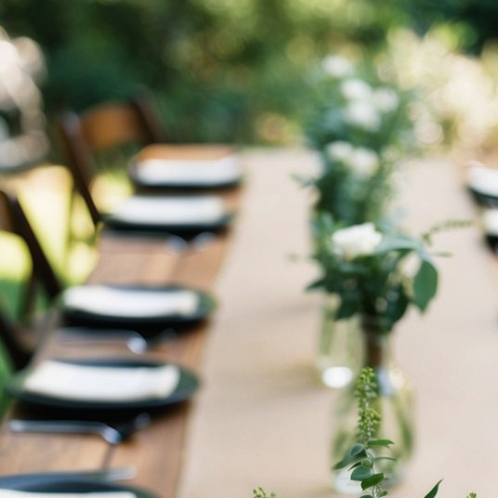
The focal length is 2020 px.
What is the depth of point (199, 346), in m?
3.049
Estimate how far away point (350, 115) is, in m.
3.267
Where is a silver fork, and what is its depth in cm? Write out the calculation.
Pixel: (82, 427)
Edges: (6, 425), (148, 425)
Size in pixels = 148 - 6 = 142 px
Physical size: about 18.9 cm
Distance from the camera = focal length * physical size / size in pixels = 2020 * 18.9 / 142 = 268.9 cm
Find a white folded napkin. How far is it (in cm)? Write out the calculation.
Pixel: (100, 382)
Edges: (25, 381), (177, 383)
Size in pixels = sqrt((177 - 25)^2 + (383 - 381)^2) = 152 px
Physical size: about 21.1 cm
Distance from the camera = focal length * physical size / size in pixels = 2020 * 21.1 / 152 = 280.4 cm
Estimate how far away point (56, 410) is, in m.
2.759
